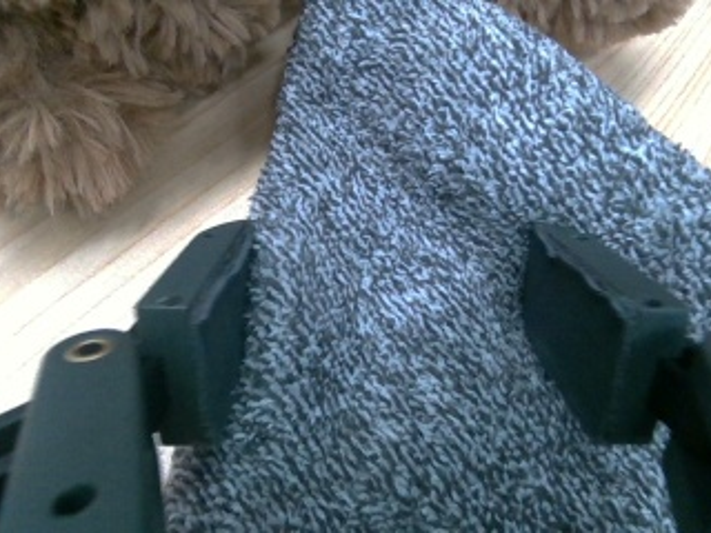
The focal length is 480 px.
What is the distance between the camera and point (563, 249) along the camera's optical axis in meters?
0.087

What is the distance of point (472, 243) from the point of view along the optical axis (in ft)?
0.329

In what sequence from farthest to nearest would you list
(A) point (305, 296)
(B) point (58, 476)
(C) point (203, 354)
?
1. (A) point (305, 296)
2. (C) point (203, 354)
3. (B) point (58, 476)

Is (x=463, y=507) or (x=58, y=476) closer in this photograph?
(x=58, y=476)

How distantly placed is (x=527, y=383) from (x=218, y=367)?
0.057m

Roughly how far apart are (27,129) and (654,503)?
0.136 m

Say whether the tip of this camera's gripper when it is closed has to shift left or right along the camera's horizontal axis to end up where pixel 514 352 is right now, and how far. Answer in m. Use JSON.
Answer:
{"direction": "right", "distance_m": 0.026}

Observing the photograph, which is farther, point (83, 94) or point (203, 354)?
point (83, 94)

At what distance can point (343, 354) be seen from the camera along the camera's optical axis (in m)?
0.091

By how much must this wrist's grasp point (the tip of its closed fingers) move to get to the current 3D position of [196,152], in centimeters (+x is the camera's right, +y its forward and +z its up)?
(-4.7, 1.7, 2.5)

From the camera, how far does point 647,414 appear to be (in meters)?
0.072

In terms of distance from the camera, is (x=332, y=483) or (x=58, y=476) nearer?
(x=58, y=476)

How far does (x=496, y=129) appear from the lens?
97mm

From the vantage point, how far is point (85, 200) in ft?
0.353

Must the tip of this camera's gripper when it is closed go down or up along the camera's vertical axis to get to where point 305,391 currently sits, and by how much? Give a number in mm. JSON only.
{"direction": "down", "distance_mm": 27}

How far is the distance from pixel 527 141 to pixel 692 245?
1.54 inches

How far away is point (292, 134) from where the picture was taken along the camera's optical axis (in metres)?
0.103

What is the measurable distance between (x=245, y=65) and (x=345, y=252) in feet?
0.239

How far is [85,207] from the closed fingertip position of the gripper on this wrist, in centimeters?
6.7

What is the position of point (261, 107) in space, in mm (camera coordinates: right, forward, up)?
(-26, 132, 43)

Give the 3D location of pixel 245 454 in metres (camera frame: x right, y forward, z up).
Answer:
(-0.019, 0.083, -0.032)

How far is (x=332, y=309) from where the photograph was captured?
0.094 metres

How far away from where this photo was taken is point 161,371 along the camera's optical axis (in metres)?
0.069

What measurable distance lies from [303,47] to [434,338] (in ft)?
0.221

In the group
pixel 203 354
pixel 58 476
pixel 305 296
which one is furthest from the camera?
pixel 305 296

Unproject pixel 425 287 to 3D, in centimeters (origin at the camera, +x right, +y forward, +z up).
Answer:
(1.4, 9.7, -0.4)
